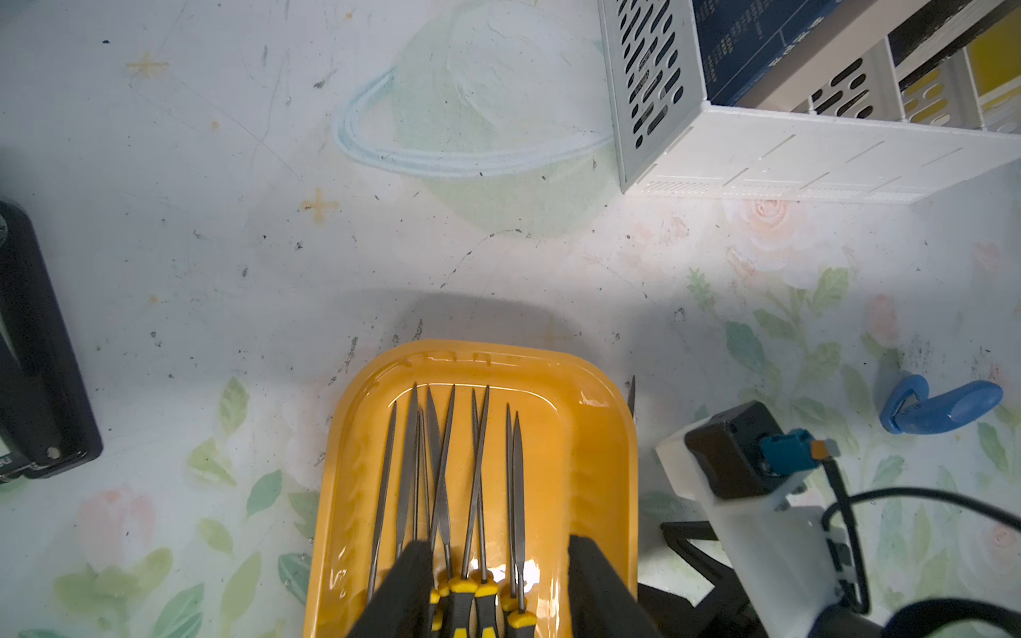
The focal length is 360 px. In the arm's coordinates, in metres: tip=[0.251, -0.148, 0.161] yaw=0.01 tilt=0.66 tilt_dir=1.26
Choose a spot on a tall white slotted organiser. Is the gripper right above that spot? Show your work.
Tall white slotted organiser: pixel (801, 161)
Spot straight below the gripper: (448, 458)
Gap right in the image ≈ 0.262 m
Gap up in the image ≈ 0.203 m
Image right, in the arm's axes = (cos(yaw), sin(yaw)) = (cos(0.01), sin(0.01)) = (1.000, 0.010)
Image up, in the arm's axes = (-sin(yaw), cos(yaw)) = (-0.010, 1.000)
Move = gap right × image right + gap up × image up = 0.262 × (1.000, 0.010) + 0.203 × (-0.010, 1.000) = (0.260, 0.206) m
Goal = tip + move = (0.251, -0.148) + (0.260, 0.206) = (0.511, 0.058) m
Length of the move = √(0.260² + 0.206²) = 0.332 m
Lined up (within 0.02 m)? 0.332 ≥ 0.02, so no
